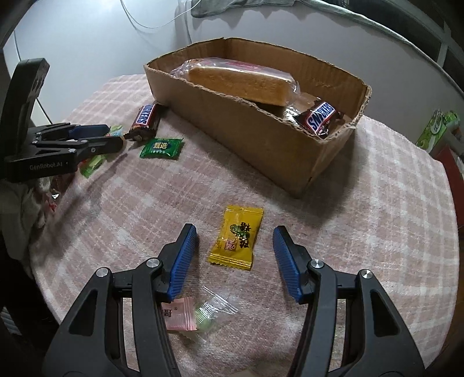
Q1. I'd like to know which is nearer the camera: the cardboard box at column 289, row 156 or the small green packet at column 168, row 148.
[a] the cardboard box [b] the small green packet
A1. a

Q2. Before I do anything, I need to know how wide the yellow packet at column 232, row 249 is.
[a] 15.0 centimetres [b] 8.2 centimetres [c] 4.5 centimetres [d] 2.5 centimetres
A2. d

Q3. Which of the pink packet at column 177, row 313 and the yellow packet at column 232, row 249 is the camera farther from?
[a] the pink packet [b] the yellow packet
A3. b

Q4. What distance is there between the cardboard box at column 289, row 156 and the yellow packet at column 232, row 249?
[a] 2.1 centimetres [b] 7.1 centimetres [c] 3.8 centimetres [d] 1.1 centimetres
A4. b

